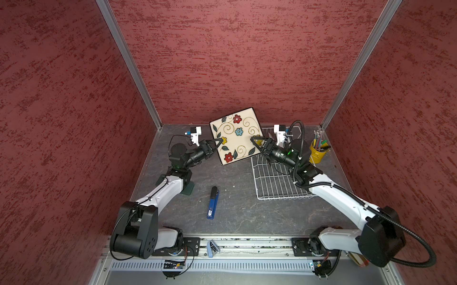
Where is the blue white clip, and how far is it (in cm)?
(212, 248), 73.0 cm
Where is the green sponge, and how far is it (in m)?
(188, 192), 0.905 m
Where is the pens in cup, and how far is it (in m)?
(319, 144), 0.999 m
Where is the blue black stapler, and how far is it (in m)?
(214, 196), 0.855 m
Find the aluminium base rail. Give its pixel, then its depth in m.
(214, 253), 0.732 m
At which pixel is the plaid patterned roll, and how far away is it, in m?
(359, 259), 0.701 m
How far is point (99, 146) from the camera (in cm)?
71.6
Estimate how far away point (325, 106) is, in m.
1.167
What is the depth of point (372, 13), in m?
0.772
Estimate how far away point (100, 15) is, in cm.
73.9
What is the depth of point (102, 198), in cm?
73.6
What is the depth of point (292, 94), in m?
1.091
